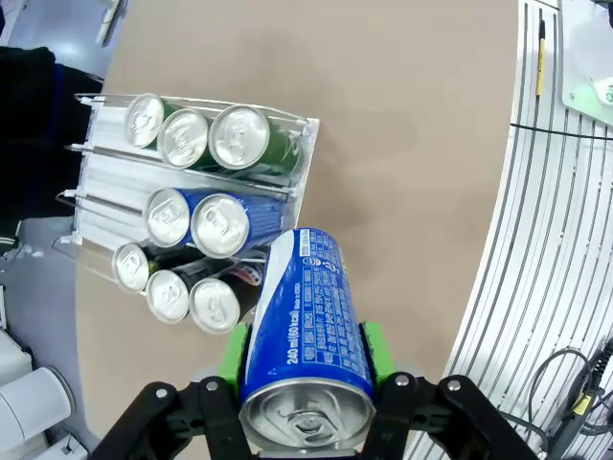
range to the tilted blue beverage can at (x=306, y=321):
12 centimeters.
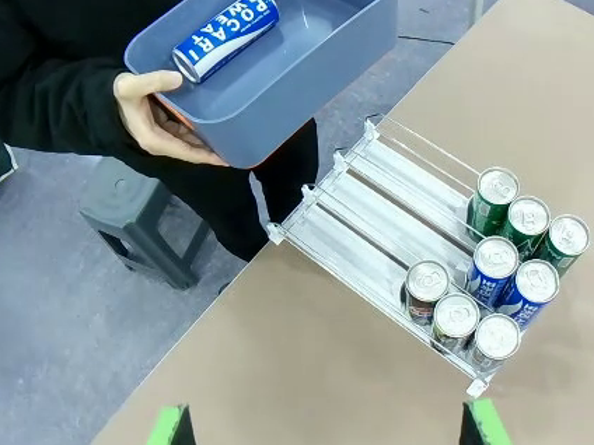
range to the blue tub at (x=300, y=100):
51 centimeters.
